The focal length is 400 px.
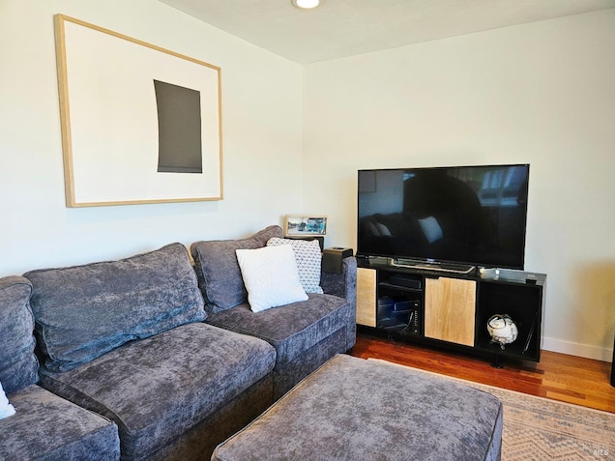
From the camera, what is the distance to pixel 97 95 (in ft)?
7.23

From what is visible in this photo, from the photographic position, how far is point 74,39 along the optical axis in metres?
2.08

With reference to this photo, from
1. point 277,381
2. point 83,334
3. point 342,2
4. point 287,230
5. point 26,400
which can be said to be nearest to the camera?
point 26,400

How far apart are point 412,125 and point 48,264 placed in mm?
2778

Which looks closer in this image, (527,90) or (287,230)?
(527,90)

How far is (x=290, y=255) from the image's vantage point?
273 cm

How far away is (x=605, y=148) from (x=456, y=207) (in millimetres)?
1024

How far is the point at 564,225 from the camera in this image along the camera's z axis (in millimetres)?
2878

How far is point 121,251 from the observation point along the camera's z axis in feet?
7.90

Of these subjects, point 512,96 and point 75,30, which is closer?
point 75,30

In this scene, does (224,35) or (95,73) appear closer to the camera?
(95,73)

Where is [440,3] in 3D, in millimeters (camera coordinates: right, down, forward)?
(836, -1429, 2537)

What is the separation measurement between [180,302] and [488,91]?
2659 millimetres

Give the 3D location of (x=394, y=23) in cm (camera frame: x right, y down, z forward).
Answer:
(61, -147, 287)

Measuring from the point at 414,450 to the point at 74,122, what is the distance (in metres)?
2.17

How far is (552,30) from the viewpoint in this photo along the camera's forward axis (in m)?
2.80

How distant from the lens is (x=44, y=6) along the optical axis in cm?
198

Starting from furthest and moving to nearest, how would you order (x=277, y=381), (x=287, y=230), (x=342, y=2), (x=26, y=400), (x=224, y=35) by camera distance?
(x=287, y=230) > (x=224, y=35) > (x=342, y=2) > (x=277, y=381) > (x=26, y=400)

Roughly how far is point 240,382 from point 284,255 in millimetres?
1024

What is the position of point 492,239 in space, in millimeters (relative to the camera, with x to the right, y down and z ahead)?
(1290, 61, 2814)

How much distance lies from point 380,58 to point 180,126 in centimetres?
185

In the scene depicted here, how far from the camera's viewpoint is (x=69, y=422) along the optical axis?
4.38ft

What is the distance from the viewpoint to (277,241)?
2.95 metres
